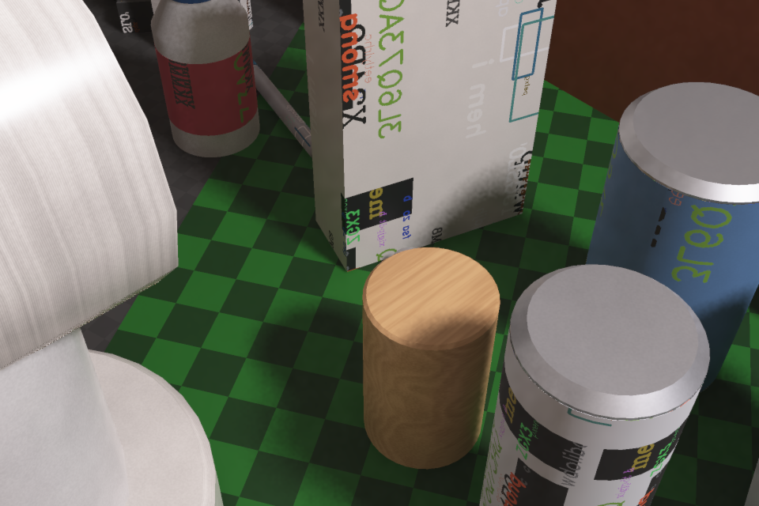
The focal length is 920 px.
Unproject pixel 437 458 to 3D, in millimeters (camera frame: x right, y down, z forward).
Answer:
(23, 80, 360)

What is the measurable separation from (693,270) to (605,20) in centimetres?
21.4

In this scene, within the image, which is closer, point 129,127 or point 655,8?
point 129,127

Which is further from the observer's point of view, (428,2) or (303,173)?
(303,173)

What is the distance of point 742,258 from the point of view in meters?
0.32

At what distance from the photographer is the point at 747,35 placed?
0.44 metres

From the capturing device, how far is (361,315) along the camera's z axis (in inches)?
16.64

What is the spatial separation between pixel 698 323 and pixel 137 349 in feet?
0.83

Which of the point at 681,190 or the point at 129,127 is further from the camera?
the point at 681,190

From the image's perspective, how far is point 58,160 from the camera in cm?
19.2

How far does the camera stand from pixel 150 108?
1.744 feet

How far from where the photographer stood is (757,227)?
0.31m

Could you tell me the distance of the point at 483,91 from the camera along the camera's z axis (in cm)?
39.9

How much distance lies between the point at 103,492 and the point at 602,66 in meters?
0.35

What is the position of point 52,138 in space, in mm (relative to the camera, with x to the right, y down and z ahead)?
(-68, -24, 192)

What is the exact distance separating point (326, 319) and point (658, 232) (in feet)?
0.53

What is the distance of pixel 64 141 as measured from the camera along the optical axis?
19.3 centimetres
